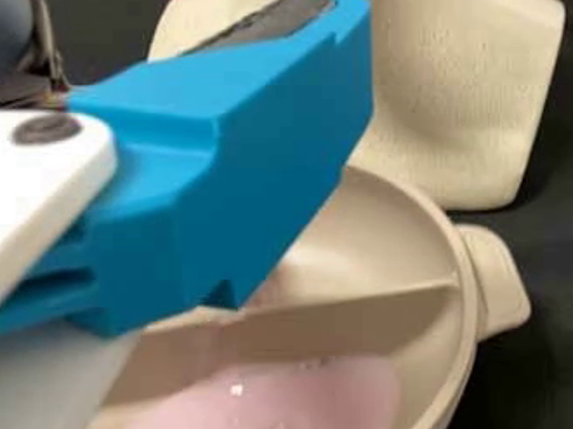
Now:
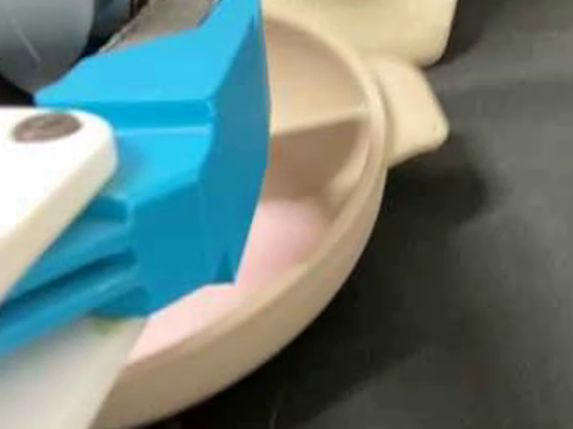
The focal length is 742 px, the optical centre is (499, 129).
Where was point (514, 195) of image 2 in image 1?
out of view
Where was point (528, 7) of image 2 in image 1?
out of view
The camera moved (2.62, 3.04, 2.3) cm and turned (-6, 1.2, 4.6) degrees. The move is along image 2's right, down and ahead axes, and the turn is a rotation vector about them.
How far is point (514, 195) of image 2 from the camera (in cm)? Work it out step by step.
In image 1: out of view, so can't triangulate
Estimated depth ≈ 27.3 cm
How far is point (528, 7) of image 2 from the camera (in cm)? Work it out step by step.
In image 1: out of view, so can't triangulate
Estimated depth ≈ 36.4 cm
